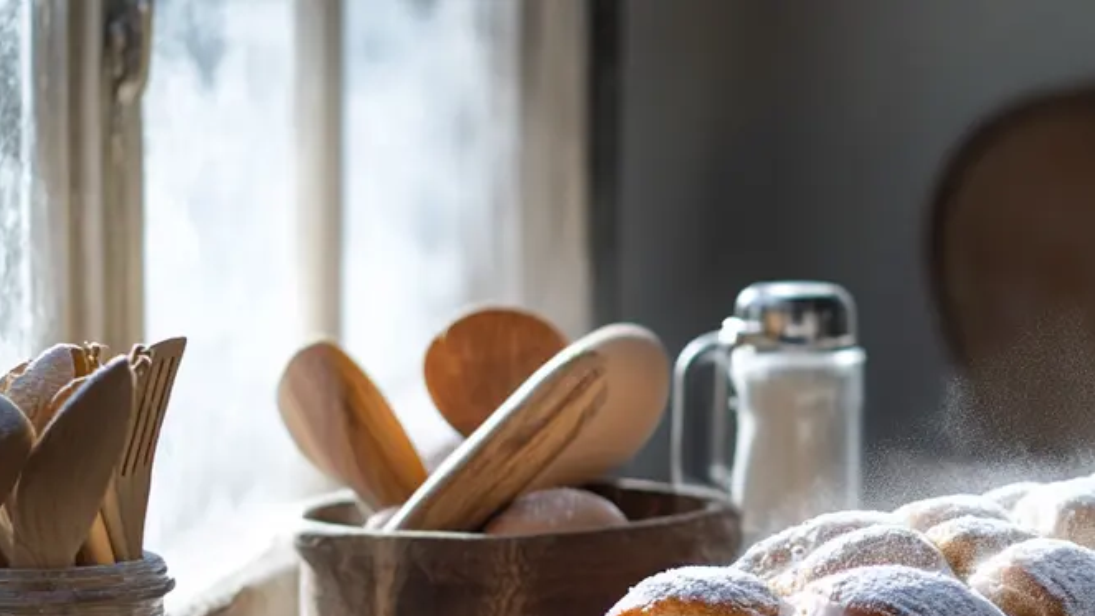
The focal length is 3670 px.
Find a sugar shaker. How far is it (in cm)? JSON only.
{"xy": [778, 407], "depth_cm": 141.9}
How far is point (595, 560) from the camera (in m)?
1.181
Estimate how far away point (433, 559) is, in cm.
116.5
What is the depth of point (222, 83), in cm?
150.0
